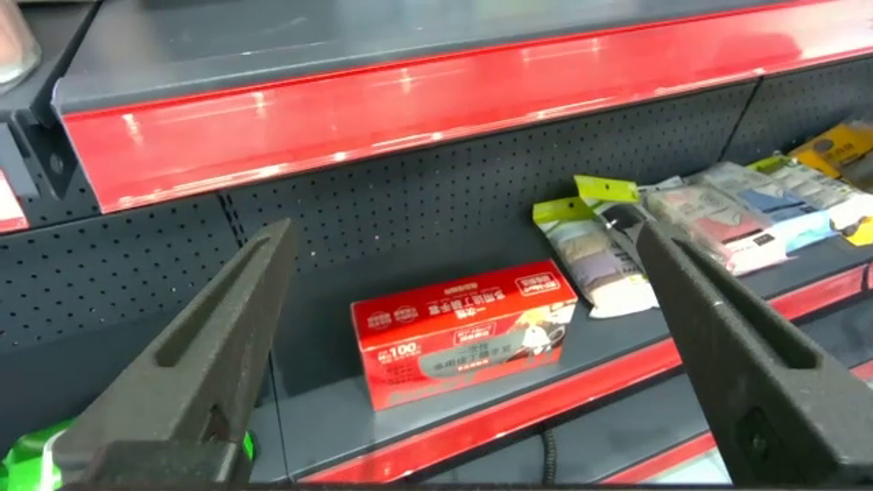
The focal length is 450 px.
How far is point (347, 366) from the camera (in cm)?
57.7
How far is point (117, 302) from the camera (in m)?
0.611
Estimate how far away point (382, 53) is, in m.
0.205
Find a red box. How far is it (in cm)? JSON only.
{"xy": [456, 333], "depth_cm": 46.2}
